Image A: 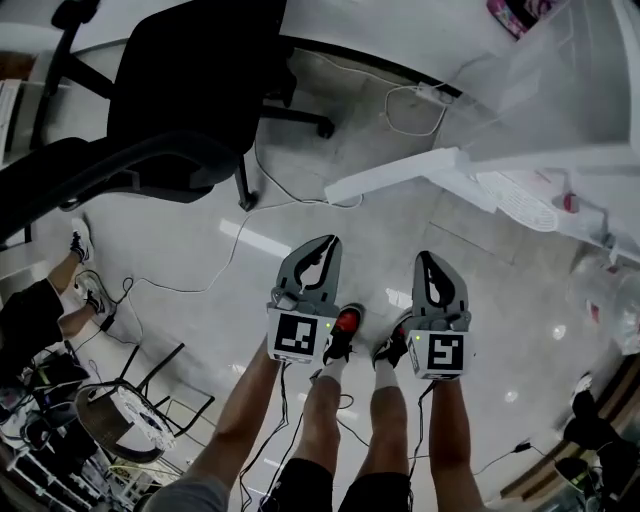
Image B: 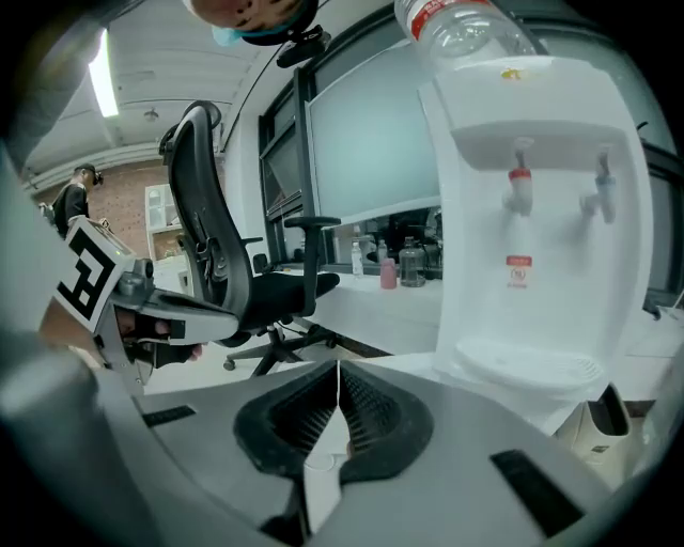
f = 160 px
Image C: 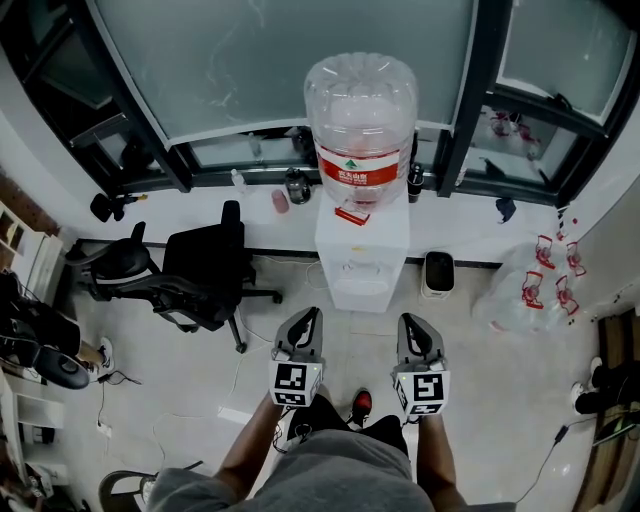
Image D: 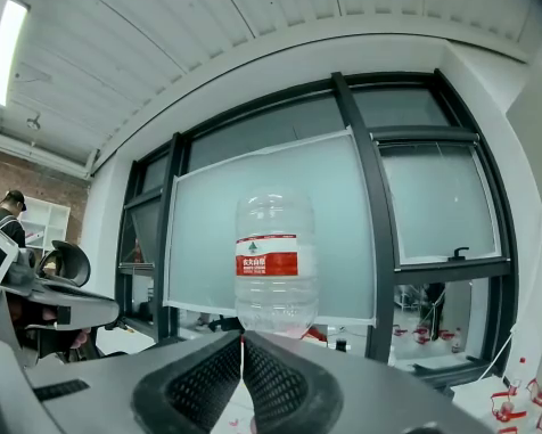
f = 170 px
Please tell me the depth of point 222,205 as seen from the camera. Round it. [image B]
32cm
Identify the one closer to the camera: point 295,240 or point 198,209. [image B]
Point 198,209
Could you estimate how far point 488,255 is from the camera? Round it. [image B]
16cm
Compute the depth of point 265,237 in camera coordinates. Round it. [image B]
185cm
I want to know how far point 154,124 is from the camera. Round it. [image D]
151cm
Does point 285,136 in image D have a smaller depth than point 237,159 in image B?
Yes
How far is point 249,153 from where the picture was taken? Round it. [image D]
128cm
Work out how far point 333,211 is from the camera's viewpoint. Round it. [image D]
99cm
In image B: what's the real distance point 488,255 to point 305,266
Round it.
47cm
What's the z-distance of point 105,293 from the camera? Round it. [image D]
130cm
